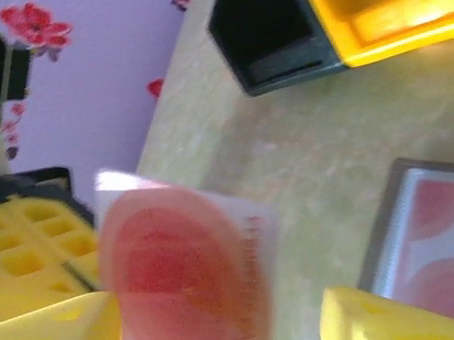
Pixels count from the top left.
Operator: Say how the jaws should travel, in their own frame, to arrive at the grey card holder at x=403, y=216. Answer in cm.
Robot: It's 9.1 cm to the right, 4.8 cm down and 10.5 cm forward.
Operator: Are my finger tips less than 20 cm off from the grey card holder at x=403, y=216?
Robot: Yes.
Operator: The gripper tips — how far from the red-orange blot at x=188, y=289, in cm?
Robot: 0.9 cm in a straight line.
